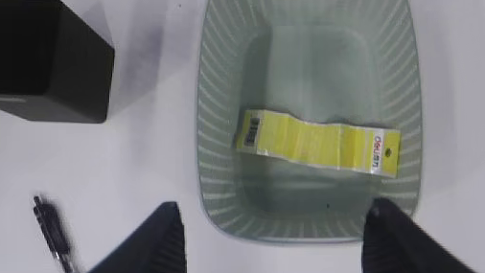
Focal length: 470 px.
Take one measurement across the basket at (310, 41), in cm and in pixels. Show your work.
Real size ≈ 16.0 cm
Edges: (197, 95), (420, 95)
Apparent size = 420 - 197 = 223 px
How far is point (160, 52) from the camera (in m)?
0.437
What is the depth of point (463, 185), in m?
0.393
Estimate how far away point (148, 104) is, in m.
0.427
